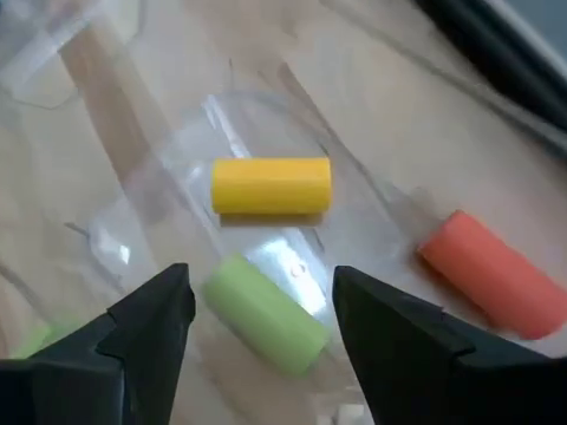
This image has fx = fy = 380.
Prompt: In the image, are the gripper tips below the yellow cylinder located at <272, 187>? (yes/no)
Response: Yes.

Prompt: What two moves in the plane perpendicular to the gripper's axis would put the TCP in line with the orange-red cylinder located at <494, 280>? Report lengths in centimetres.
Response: Move 11.6 centimetres to the right and 3.6 centimetres down.

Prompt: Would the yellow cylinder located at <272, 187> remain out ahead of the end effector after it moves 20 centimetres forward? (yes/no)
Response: No

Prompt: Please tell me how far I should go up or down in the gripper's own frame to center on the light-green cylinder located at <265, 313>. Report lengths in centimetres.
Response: Move 6.1 centimetres down.

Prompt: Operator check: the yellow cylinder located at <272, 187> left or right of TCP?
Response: I'm going with right.

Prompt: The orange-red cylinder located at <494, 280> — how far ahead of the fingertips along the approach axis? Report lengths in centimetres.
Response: About 6.2 centimetres.

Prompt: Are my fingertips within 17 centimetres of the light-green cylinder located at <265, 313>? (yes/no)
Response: Yes

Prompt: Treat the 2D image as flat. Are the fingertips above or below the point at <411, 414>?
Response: The fingertips appear above the point at <411, 414> in the 2D image.

